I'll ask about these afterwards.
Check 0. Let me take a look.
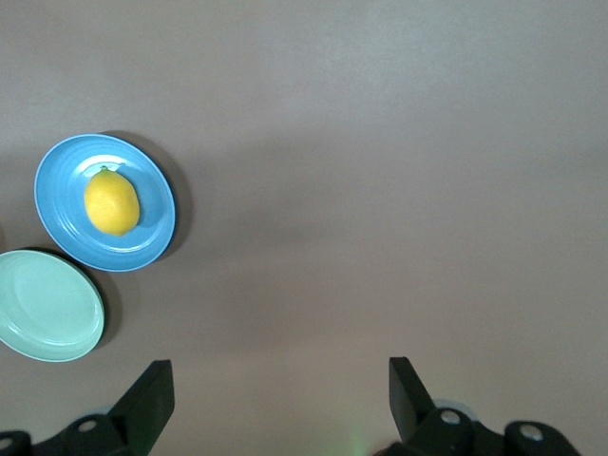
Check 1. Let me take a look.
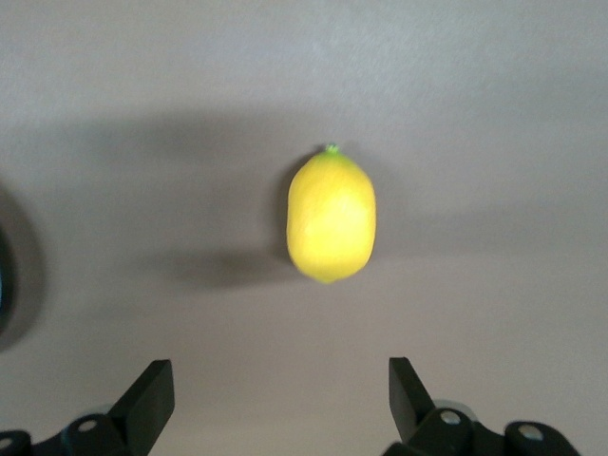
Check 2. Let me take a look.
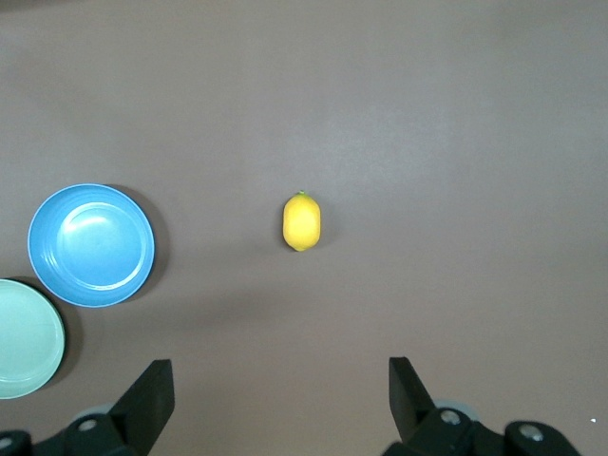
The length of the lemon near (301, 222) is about 9.3 centimetres.
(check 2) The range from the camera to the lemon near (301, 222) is 55.1 centimetres.
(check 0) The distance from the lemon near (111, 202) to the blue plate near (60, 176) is 11.1 centimetres.
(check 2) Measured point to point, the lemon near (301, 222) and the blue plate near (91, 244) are 34.5 centimetres apart.
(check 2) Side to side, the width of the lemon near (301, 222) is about 5.9 centimetres.
